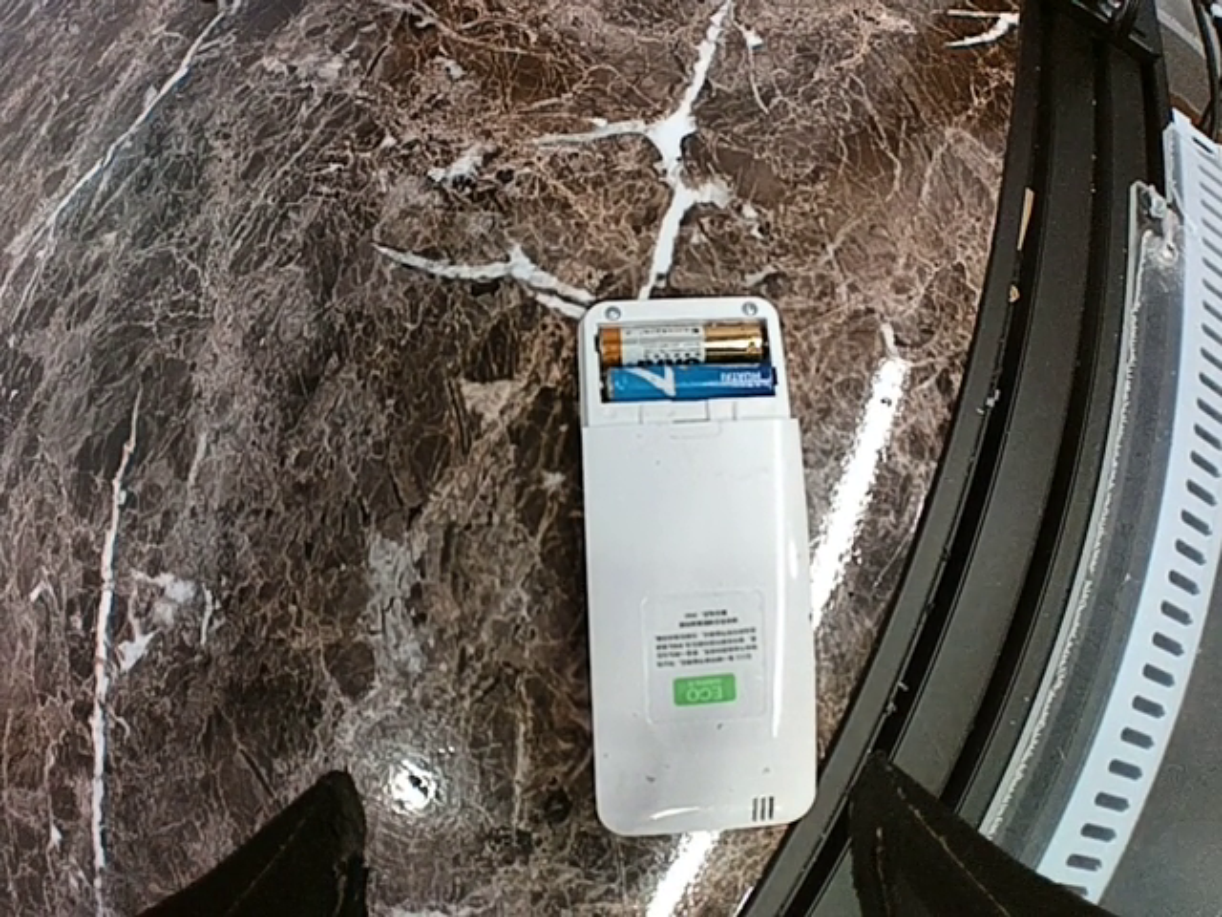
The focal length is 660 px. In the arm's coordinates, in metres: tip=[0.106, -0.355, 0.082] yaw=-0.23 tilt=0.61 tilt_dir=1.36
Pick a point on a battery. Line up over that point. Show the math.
Battery: pixel (631, 383)
Where the gripper would land: (612, 734)
Error right in the picture ≈ 0.007 m
Error up in the picture ≈ 0.086 m
Picture right, in the arm's axes = (cos(yaw), sin(yaw)) = (cos(-0.23), sin(-0.23)) = (0.974, -0.228)
Picture up, in the arm's axes = (-sin(yaw), cos(yaw)) = (0.228, 0.974)
Move = error right * picture right + error up * picture up = 0.007 * (0.974, -0.228) + 0.086 * (0.228, 0.974) = (0.026, 0.082) m
Target = tip + move = (0.106, -0.355) + (0.026, 0.082) = (0.132, -0.273) m
Length of the move = sqrt(0.026^2 + 0.082^2) = 0.086 m
Lined up already (within 0.02 m)? 0.086 >= 0.02, so no
